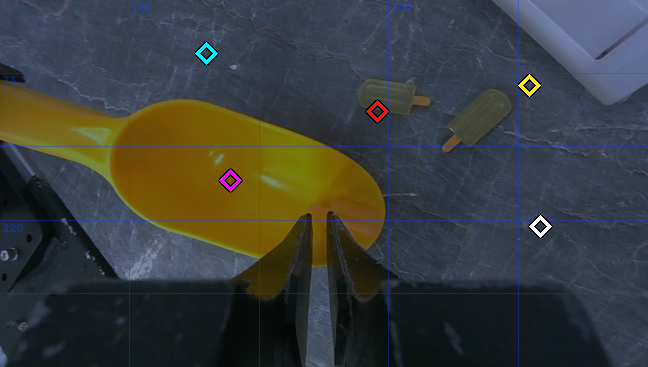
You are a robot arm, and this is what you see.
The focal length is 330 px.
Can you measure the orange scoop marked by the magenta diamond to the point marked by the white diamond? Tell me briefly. Roughly 0.139 m in a straight line.
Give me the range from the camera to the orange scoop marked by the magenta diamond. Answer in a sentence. It's about 0.151 m away.
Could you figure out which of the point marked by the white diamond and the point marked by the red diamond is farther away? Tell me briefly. The point marked by the red diamond, by depth.
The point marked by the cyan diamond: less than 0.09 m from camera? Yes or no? No.
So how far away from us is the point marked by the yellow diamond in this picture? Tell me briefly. 0.147 m.
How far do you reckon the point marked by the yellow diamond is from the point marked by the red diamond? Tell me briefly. roughly 0.069 m
